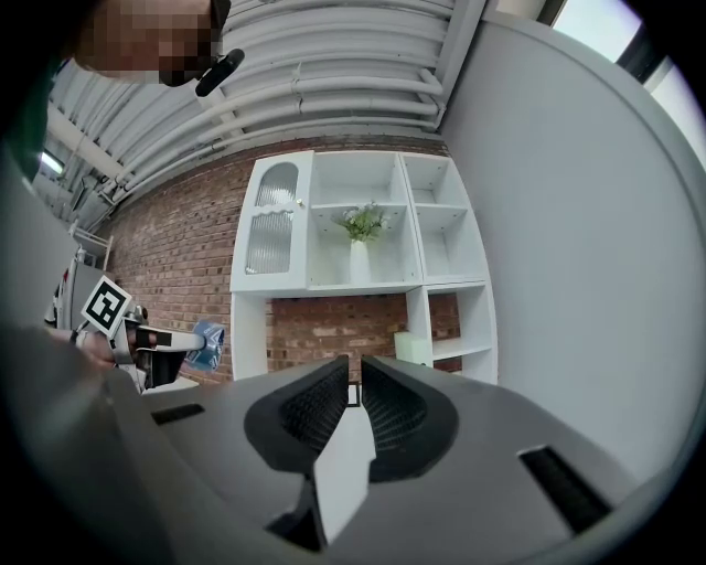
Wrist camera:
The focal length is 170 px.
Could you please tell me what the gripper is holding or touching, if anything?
The gripper's jaws appear to be holding a flat white object.
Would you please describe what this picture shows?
A fisheye view over a gripper's black jaws shows a white cabinet with open shelves and a vase of flowers against a brick wall, with another hand-held gripper at the left holding something blue.
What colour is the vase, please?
White
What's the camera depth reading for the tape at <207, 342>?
22.6 cm
